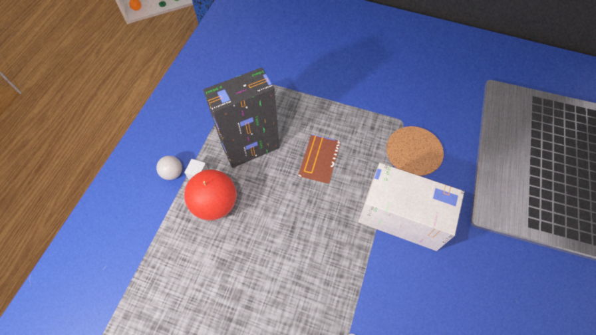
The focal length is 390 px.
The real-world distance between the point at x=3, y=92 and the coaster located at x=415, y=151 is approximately 199 cm.
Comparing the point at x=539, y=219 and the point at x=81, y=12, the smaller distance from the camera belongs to the point at x=539, y=219.
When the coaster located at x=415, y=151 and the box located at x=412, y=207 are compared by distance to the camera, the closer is the box.
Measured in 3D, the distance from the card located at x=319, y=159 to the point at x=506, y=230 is 31 cm.
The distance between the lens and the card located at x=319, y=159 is 66 cm.
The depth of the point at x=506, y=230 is 59 cm.
